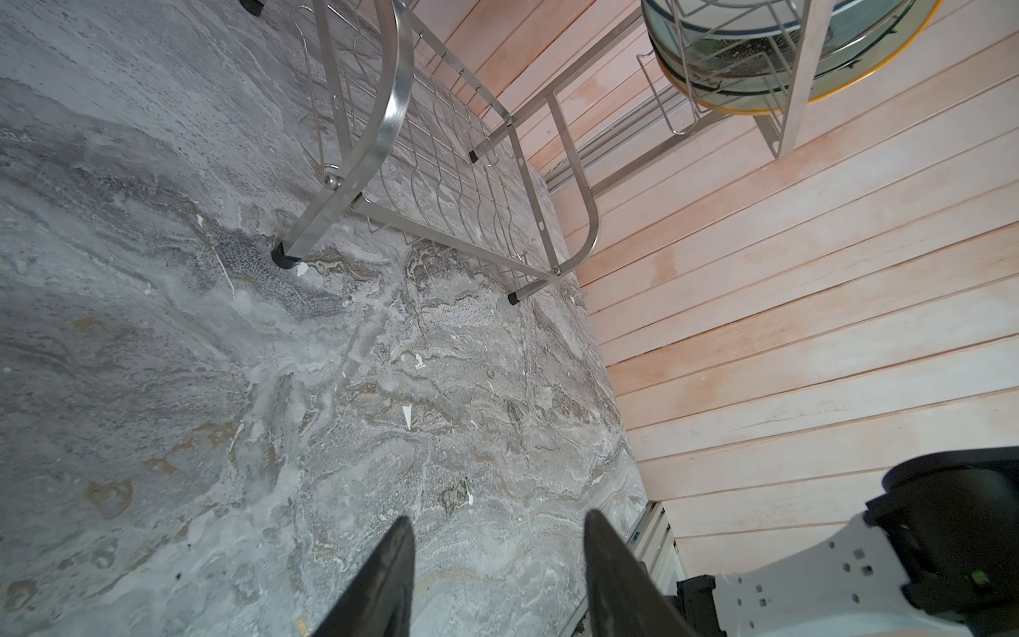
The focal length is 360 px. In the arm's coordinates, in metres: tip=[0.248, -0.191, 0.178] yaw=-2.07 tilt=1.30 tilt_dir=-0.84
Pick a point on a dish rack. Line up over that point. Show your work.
Dish rack: pixel (398, 99)
Going straight down, the gripper lands at: (245, 573)
Gap right in the image ≈ -0.057 m, ignoring height (the point only appears right of the landing spot because of the viewpoint)
Gap up in the image ≈ 0.177 m
Image right, in the arm's axes = (cos(yaw), sin(yaw)) = (cos(-2.07), sin(-2.07)) = (-0.479, -0.878)
Image up, in the arm's axes = (-sin(yaw), cos(yaw)) = (0.878, -0.479)
Move = gap right * image right + gap up * image up = -0.057 * (-0.479, -0.878) + 0.177 * (0.878, -0.479) = (0.183, -0.035) m
New position = tip + move = (0.248, -0.191) + (0.183, -0.035) = (0.431, -0.226) m
Distance to move = sqrt(0.183^2 + (-0.035)^2) = 0.186 m
Lined up before the move (within 0.02 m)? 0.186 >= 0.02, so no
